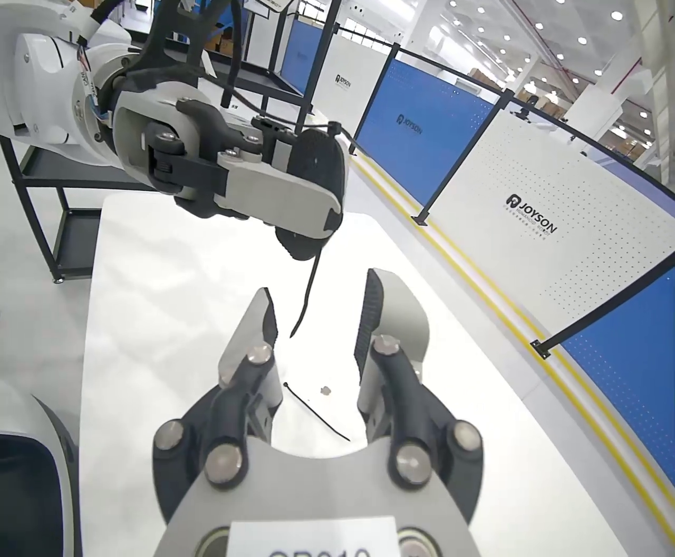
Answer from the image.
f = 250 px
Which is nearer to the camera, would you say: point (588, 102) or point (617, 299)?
point (617, 299)

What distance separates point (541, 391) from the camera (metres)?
1.486

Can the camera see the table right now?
yes

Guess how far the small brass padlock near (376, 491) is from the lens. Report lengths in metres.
not found

